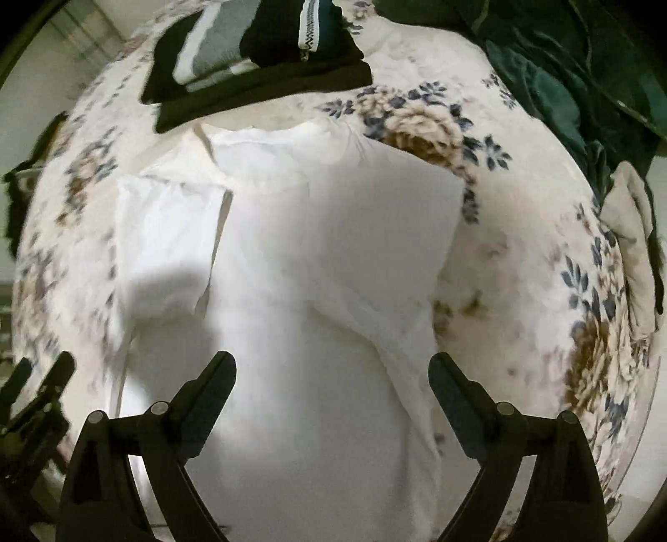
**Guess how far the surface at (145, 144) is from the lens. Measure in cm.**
It's roughly 27.8 centimetres from the lens.

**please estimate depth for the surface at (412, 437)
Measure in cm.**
Depth: 21.5 centimetres.

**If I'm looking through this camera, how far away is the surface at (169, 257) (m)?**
Close to 0.253 metres.

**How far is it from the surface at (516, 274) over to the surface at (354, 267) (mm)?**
The distance is about 207 millimetres.

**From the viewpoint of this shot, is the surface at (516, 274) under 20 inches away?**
Yes.

